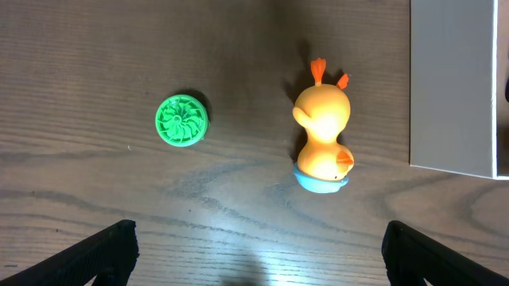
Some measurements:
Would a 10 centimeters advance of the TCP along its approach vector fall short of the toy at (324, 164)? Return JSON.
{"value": true}
